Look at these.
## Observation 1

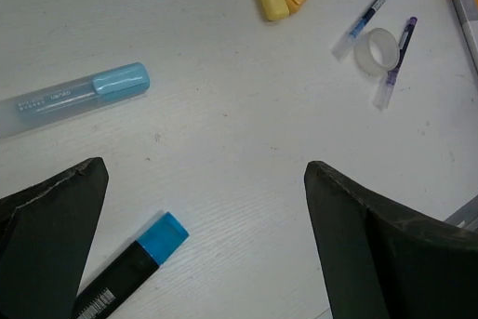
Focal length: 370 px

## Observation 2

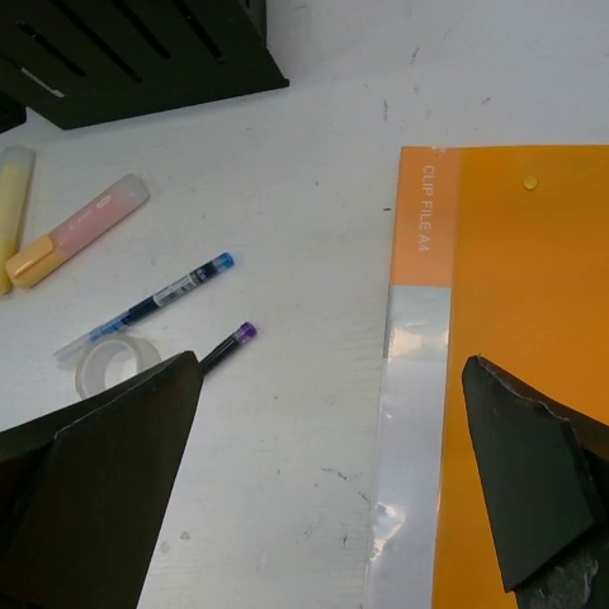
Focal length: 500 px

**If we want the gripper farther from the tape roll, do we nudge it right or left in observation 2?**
right

